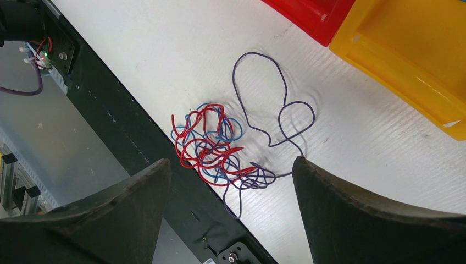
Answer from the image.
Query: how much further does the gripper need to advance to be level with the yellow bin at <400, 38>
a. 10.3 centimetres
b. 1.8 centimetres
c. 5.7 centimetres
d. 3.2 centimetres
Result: a. 10.3 centimetres
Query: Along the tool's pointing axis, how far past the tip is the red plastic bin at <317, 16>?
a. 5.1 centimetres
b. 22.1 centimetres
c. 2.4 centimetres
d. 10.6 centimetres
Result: d. 10.6 centimetres
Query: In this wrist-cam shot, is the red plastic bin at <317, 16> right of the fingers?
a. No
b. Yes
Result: b. Yes
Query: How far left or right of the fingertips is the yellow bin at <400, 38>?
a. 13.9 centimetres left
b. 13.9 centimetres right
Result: b. 13.9 centimetres right
